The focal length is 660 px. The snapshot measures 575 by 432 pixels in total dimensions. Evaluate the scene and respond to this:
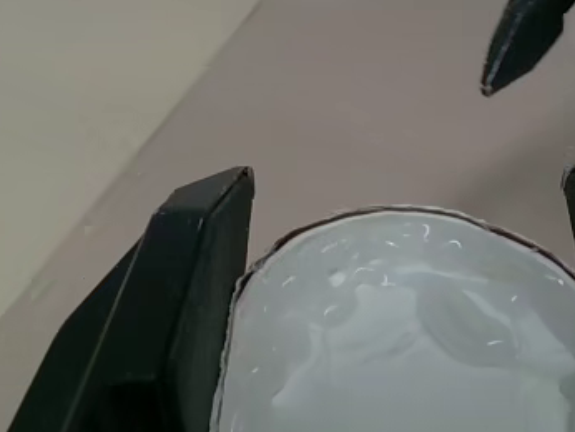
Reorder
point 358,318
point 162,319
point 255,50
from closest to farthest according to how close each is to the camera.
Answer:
point 162,319 → point 358,318 → point 255,50

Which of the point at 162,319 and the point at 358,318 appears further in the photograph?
the point at 358,318

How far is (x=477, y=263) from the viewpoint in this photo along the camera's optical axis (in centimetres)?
8.3

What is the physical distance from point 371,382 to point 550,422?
0.021 metres

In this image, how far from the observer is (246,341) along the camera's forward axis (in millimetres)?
80

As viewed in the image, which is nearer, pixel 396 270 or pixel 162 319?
pixel 162 319

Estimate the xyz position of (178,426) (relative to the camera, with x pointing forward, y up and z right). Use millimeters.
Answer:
(65, -19, -10)

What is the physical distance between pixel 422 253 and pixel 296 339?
0.064 ft

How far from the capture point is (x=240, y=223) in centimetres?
9.5

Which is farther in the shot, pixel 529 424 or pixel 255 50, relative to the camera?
pixel 255 50

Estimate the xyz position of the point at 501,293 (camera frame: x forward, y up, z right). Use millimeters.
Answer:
(82, -10, 27)

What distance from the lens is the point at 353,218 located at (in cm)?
9.4

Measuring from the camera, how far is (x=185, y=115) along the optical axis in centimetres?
48.9

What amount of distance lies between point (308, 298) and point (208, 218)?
0.016m

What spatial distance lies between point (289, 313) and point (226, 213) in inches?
0.60

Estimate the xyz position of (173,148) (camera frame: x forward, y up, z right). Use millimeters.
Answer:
(460, 47, -78)

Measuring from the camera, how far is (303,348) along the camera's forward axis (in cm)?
8.3

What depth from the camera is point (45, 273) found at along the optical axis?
0.380 meters

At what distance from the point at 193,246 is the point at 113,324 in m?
0.013

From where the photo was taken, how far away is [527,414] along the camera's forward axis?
7.5cm

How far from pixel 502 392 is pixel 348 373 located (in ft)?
0.060

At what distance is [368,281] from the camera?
8.7 cm

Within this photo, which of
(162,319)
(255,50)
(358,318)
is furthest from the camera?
(255,50)
